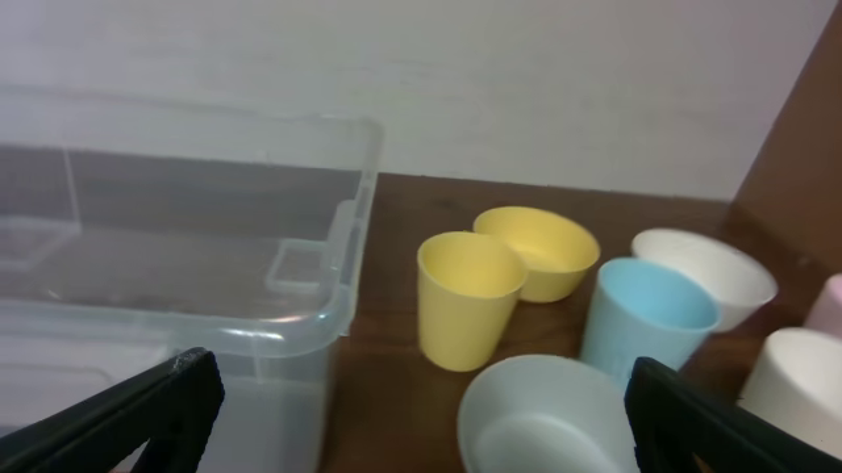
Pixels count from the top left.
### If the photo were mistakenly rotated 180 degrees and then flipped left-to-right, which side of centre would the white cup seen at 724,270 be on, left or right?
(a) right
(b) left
a

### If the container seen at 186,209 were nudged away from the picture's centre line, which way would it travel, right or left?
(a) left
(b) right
a

